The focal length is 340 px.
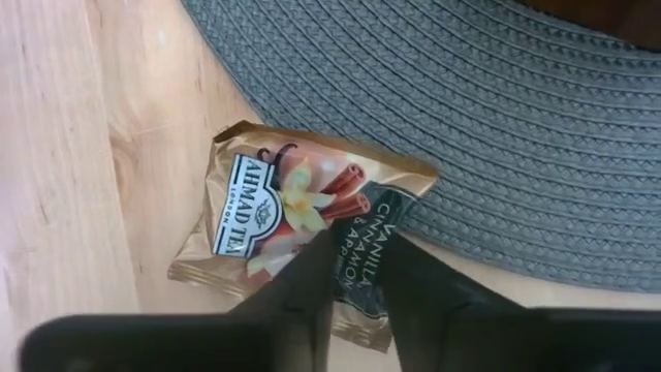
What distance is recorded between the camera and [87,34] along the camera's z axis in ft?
0.373

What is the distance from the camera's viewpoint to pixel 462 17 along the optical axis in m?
0.105

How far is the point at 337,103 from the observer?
0.108m

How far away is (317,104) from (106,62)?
2.91 inches

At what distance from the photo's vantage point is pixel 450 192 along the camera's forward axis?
0.106 meters

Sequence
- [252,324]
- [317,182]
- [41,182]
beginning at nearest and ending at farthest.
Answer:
1. [252,324]
2. [317,182]
3. [41,182]

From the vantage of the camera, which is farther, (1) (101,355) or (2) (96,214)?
(2) (96,214)

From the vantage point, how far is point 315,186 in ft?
0.311

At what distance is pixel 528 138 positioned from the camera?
0.340ft

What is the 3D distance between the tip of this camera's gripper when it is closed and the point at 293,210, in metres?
0.027

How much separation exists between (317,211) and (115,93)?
0.267 ft

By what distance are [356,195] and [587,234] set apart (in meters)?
0.073

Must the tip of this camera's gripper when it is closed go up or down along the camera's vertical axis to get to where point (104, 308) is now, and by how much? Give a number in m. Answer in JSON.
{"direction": "down", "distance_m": 0.023}

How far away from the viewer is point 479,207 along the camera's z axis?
0.344ft

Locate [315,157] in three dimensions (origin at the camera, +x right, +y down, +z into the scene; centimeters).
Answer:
(-0.4, -0.9, 9.4)

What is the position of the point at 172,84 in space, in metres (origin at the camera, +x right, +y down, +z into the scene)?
(-0.052, -0.035, 0.112)

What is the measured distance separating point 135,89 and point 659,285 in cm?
17.9

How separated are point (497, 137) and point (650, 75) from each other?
0.049 metres

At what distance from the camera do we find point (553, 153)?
0.341 feet

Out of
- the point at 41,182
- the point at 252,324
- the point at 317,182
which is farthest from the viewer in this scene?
the point at 41,182

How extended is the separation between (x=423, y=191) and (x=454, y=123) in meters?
0.027

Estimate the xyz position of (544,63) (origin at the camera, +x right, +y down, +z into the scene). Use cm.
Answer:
(6.8, -3.9, 10.4)

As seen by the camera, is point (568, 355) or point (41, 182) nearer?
point (568, 355)

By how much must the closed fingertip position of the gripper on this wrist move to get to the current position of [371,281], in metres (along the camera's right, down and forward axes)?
(0.002, 0.008, -0.012)

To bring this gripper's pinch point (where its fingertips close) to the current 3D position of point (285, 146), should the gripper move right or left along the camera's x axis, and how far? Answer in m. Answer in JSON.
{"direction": "left", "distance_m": 0.023}

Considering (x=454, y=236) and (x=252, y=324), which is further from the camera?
(x=454, y=236)

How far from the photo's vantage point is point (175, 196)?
11.2 centimetres
